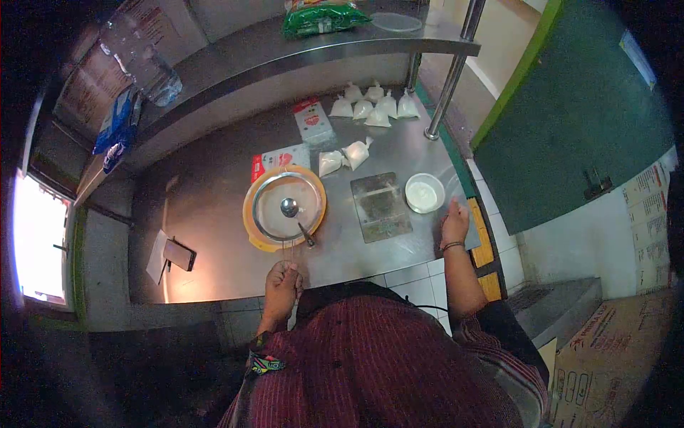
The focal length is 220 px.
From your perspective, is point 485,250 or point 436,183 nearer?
point 436,183

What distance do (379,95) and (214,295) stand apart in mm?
874

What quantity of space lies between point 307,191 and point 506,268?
55.23 inches

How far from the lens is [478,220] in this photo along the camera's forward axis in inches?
52.96

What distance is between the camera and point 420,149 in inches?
26.60

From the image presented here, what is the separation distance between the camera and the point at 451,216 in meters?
0.50

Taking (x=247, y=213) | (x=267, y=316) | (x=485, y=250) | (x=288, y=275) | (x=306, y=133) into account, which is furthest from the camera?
(x=485, y=250)

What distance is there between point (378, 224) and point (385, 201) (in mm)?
73

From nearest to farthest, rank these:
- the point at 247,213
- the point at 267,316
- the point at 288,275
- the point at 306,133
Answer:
1. the point at 267,316
2. the point at 288,275
3. the point at 247,213
4. the point at 306,133

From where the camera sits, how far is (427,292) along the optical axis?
46.56 inches

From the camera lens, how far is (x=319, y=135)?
0.70 metres

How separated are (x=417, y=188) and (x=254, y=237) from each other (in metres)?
0.45

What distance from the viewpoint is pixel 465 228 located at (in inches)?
19.07

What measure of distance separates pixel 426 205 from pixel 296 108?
22.64 inches

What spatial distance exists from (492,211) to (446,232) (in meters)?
1.13

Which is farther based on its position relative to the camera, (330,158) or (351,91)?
(351,91)

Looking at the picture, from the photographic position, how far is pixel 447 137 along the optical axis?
164.5 cm

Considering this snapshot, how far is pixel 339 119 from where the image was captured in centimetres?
71.1

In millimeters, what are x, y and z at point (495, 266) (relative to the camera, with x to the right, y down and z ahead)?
(1007, 321, 1246)

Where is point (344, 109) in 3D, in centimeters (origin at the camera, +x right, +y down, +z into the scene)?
(-1.7, -39.5, 71.1)

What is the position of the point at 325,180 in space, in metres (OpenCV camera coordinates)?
(-0.070, -0.116, 0.641)

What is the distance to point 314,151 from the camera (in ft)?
2.25

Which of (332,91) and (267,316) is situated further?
(332,91)
